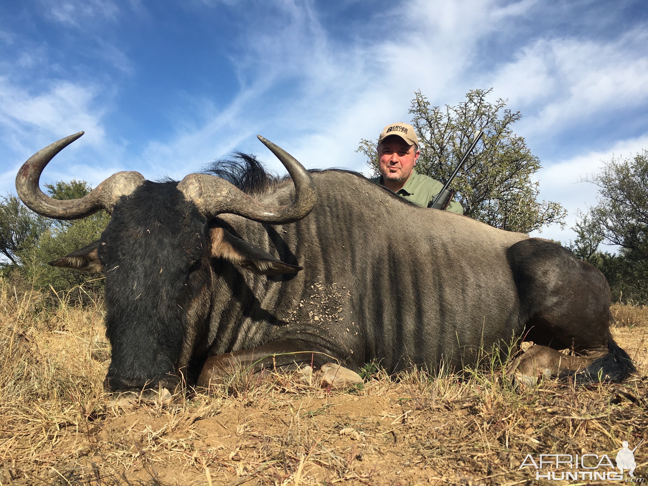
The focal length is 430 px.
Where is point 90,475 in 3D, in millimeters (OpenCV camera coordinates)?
(-955, 953, 1753)

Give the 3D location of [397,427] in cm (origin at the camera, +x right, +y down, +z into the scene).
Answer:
(38, 95, 221)

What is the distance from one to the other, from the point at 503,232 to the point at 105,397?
13.4 ft

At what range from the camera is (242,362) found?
326 centimetres

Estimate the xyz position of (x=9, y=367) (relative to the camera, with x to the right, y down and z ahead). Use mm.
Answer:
(-2228, 884, 3033)

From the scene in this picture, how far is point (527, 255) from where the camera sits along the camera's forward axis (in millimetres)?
4113

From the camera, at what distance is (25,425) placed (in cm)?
221

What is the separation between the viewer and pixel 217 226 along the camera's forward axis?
3.37 m

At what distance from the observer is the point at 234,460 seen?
6.25 feet

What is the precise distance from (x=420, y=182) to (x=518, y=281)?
10.7 feet

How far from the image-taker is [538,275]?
156 inches

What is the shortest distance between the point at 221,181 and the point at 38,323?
3796mm

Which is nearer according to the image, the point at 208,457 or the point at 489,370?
the point at 208,457

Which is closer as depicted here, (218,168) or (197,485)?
(197,485)

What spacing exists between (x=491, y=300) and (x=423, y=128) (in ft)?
24.0

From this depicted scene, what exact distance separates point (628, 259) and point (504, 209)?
8.37 meters

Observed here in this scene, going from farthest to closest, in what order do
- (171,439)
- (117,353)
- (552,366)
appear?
(552,366) → (117,353) → (171,439)

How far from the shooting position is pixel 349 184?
4.41 m

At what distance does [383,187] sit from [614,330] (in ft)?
19.3

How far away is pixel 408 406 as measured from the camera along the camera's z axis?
250cm

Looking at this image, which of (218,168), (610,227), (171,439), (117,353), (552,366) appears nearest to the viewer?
(171,439)

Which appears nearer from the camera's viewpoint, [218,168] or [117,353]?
[117,353]

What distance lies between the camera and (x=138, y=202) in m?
3.23
